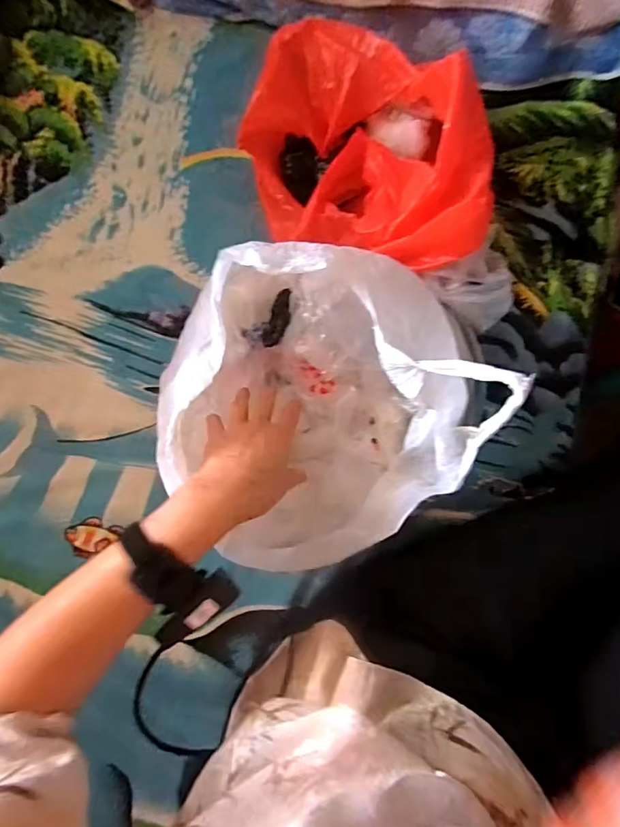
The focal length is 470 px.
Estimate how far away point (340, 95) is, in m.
0.50
